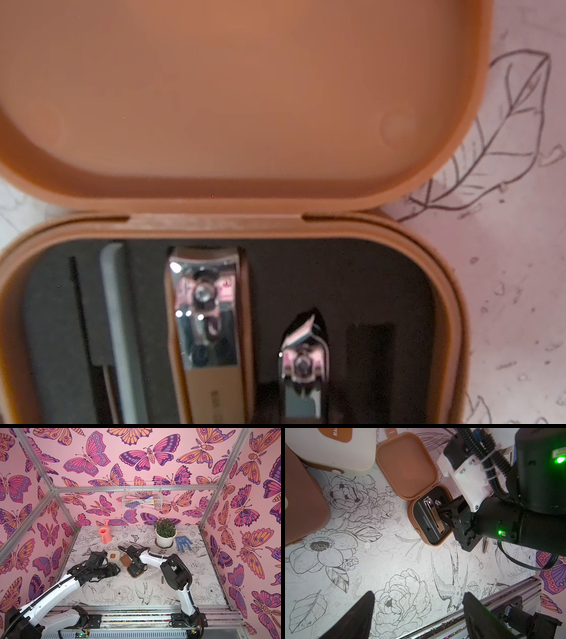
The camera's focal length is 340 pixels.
Are the gripper fingertips closer than 2 centimeters to the grey file at pixel (125,368)? Return a boolean. Answer: false
is the big clipper at pixel (209,336) on the gripper's right side
Return a boolean. Answer: false
State the lateral offset of the small clipper at pixel (300,368) with respect to the gripper tips. (Unit: centimeters) Answer: left by 0.1
how much do i slide the jaws over and up or down so they're lined up on the black liner at pixel (59,341)
(Unit: centimeters) Answer: left by 5.9 and up by 2.6
Report fingertip-to-open case at pixel (447,341) range. (Unit: centimeters) Number only. Answer: 4.3
Please tell me how far I should go up or down in the gripper's frame to center on the big clipper at pixel (209,336). (Unit: centimeters) Answer: up by 2.9
